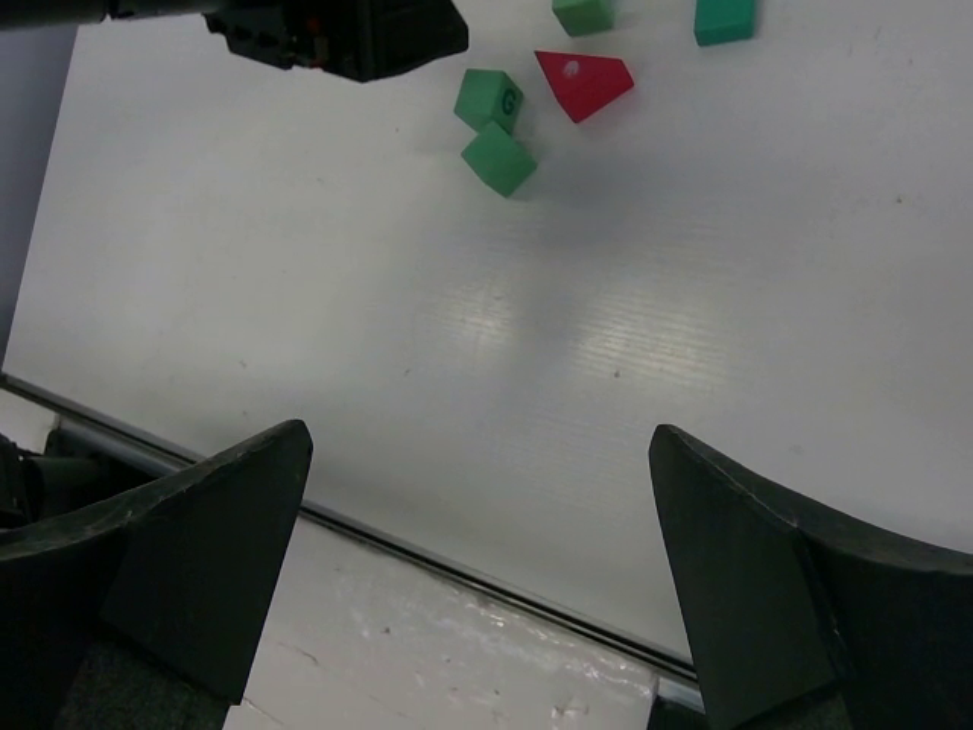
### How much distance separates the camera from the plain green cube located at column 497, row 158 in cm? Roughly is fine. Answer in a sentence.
The plain green cube located at column 497, row 158 has a depth from the camera of 36 cm.

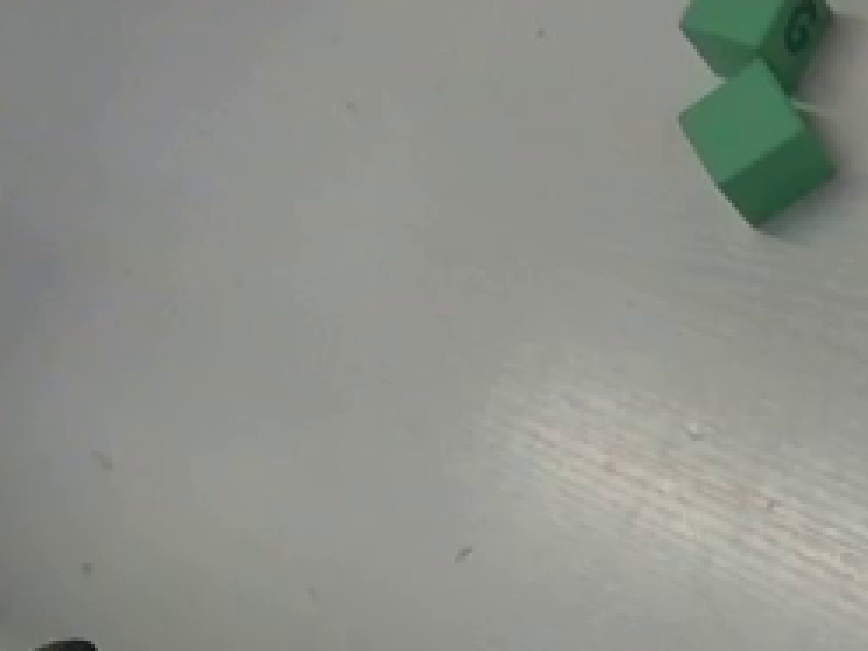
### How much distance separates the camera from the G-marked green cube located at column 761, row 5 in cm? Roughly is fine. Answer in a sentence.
The G-marked green cube located at column 761, row 5 has a depth from the camera of 39 cm.

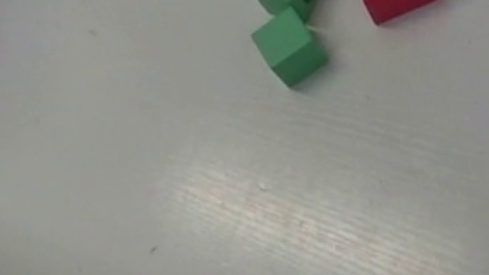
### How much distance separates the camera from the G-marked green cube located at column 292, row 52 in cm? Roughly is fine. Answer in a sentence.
The G-marked green cube located at column 292, row 52 has a depth from the camera of 39 cm.

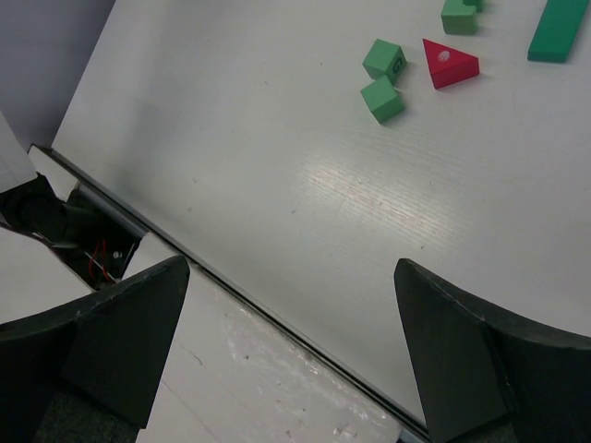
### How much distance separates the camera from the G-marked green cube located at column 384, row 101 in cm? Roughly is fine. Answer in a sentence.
The G-marked green cube located at column 384, row 101 has a depth from the camera of 35 cm.

